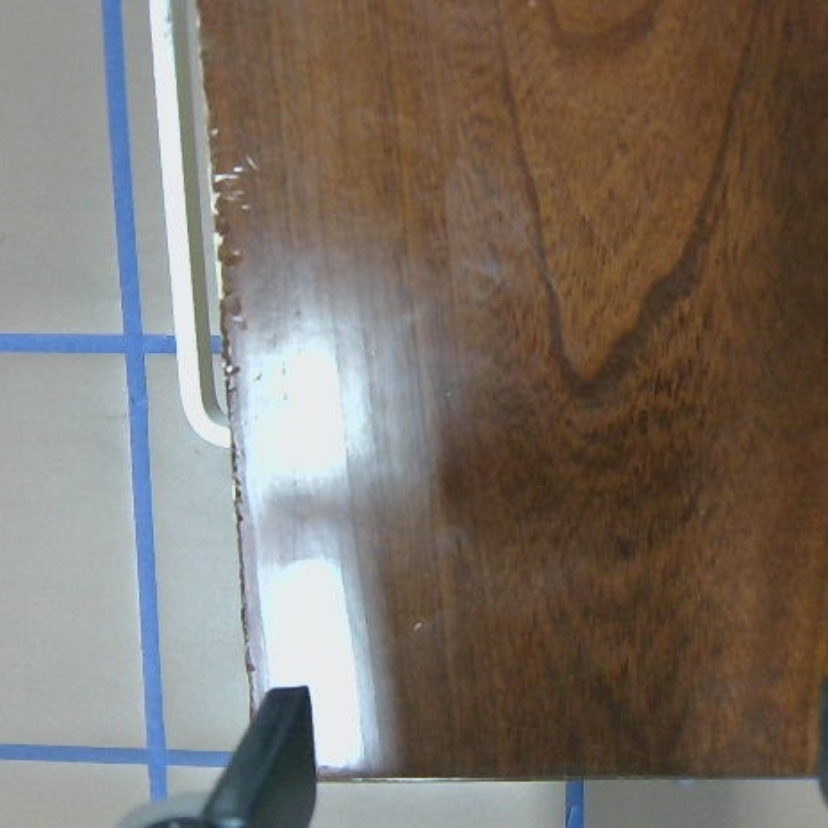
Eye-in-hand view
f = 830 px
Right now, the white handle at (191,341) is 0.186 m from the gripper tips.
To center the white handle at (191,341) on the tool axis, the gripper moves 0.117 m to the left and 0.064 m up.
